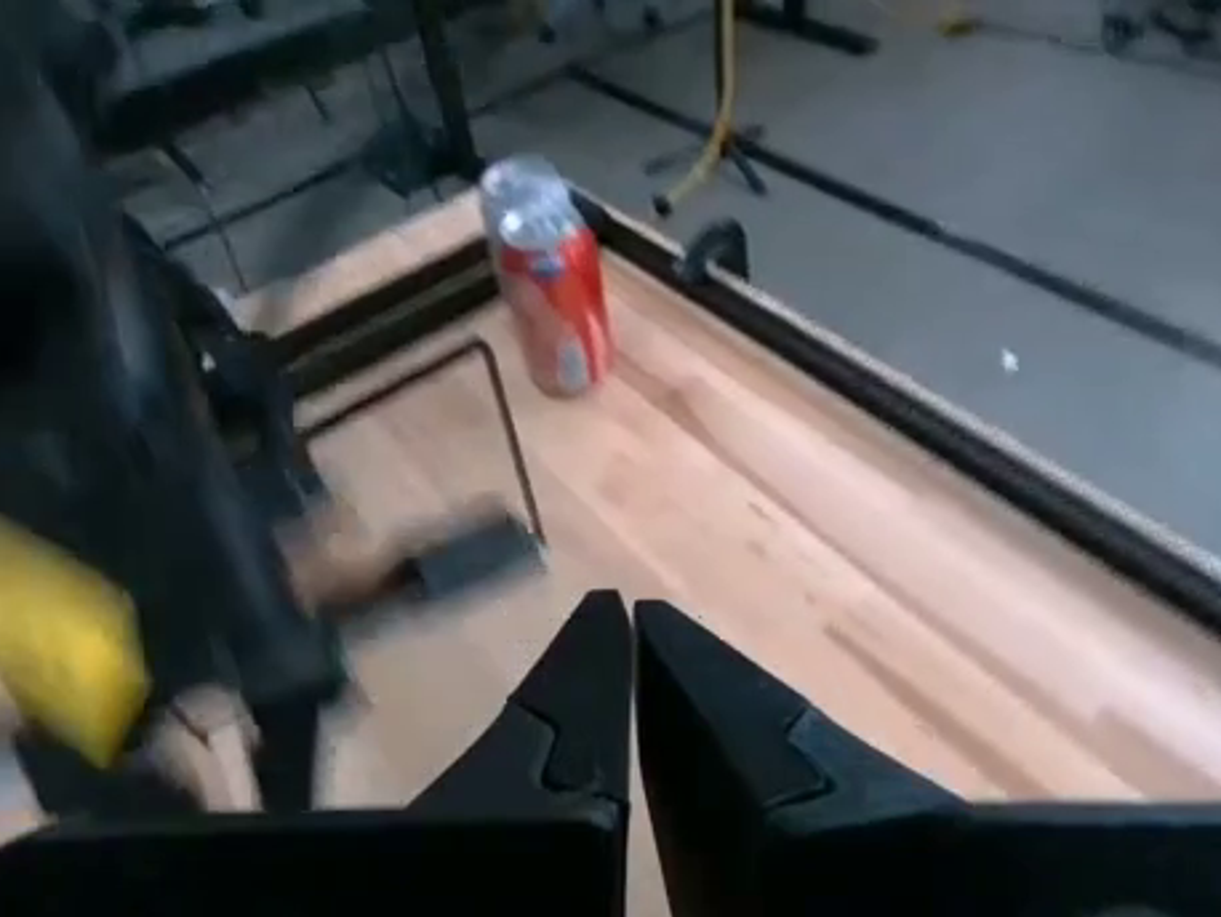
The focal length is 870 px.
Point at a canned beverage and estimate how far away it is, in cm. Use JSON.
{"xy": [545, 254], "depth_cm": 55.2}
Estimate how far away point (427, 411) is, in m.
0.646
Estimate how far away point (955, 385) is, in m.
1.783
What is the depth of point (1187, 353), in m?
1.741
